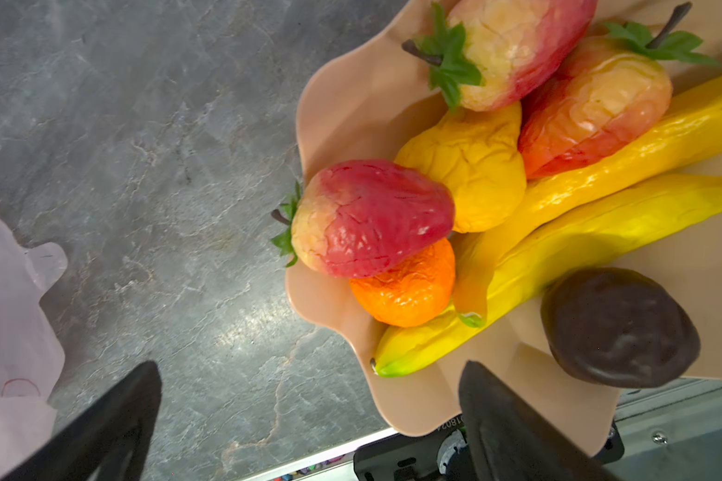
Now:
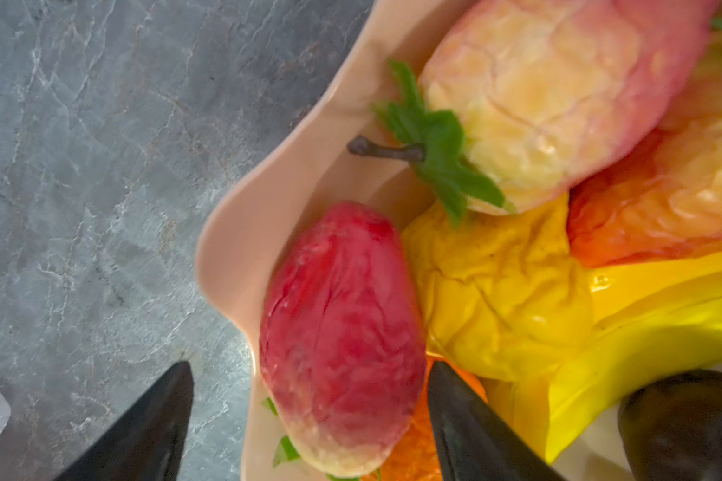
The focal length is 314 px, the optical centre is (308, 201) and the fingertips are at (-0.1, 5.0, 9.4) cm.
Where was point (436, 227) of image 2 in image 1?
[439, 125]
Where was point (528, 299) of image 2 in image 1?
[487, 155]
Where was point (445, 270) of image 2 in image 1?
[441, 141]
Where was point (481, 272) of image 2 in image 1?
[462, 141]
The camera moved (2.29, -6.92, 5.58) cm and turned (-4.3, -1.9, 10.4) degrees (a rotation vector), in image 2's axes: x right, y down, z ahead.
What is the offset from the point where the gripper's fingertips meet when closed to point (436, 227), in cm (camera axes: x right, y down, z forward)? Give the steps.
Match in image 1: (439, 125)
Lens distortion: small
Without the rotation = (439, 125) rotated by (4.3, 1.9, -10.4) degrees = (436, 74)
Parallax in y = 74 − 227 = -153 px
Pixels from centre = 74 − 201 = -127 px
Depth = (focal length × move down − pixels from centre × move ahead) ÷ parallax = (314 × (-6.92) − (-127) × 5.58) ÷ (-153) = (-2172.88 − (-708.66)) ÷ (-153) = -1464.22 ÷ (-153) = 9.6 cm
Right of the camera = (x − centre x) × depth ÷ focal length = (436 − 308) × 9.6 ÷ 314 = 3.9 cm
Down from the camera = (y − centre y) × depth ÷ focal length = (227 − 201) × 9.6 ÷ 314 = 0.8 cm
From the fingertips = (right, down, depth) − fingertips = (3.9, 0.8, 9.6) − (-0.1, 5.0, 9.4) = (4.0, -4.2, 0.2) cm
Between the fingers? no
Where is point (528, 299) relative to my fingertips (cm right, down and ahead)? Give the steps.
Match in image 1: (487, 155)
Lens distortion: small
Without the rotation = (487, 155) rotated by (4.3, 1.9, -10.4) degrees = (490, 96)
Parallax in y = 96 − 299 = -203 px
Pixels from centre = 96 − 201 = -105 px
Depth = (focal length × move down − pixels from centre × move ahead) ÷ parallax = (314 × (-6.92) − (-105) × 5.58) ÷ (-203) = (-2172.88 − (-585.9)) ÷ (-203) = -1586.98 ÷ (-203) = 7.8 cm
Right of the camera = (x − centre x) × depth ÷ focal length = (528 − 308) × 7.8 ÷ 314 = 5.5 cm
Down from the camera = (y − centre y) × depth ÷ focal length = (299 − 201) × 7.8 ÷ 314 = 2.4 cm
From the fingertips = (right, down, depth) − fingertips = (5.5, 2.4, 7.8) − (-0.1, 5.0, 9.4) = (5.6, -2.6, -1.6) cm
Between the fingers? no
